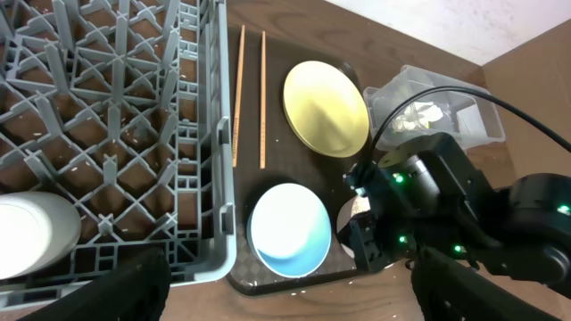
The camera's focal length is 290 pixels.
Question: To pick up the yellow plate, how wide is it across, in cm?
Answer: 18.3

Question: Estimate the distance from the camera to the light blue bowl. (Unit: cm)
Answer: 41.5

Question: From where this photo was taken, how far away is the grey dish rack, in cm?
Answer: 32.6

